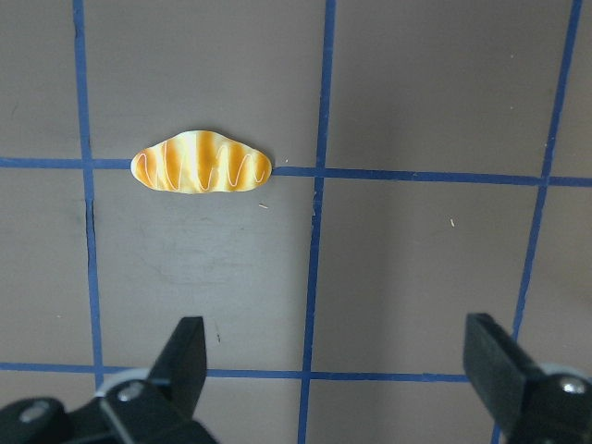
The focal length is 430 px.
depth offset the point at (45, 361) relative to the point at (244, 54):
74 mm
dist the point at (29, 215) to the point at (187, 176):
184 mm
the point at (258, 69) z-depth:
416 mm
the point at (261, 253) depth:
461 mm
